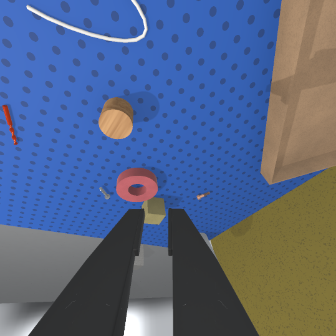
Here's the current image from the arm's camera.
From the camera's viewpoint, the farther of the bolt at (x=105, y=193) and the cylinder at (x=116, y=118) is the bolt.
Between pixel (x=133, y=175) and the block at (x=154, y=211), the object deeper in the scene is the block at (x=154, y=211).
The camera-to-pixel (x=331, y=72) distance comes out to 20.8 cm.
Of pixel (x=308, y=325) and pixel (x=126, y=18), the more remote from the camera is pixel (x=308, y=325).
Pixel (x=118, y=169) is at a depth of 27.8 cm.
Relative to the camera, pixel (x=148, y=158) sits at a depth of 27.0 cm.
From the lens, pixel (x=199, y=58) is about 18.2 cm away.
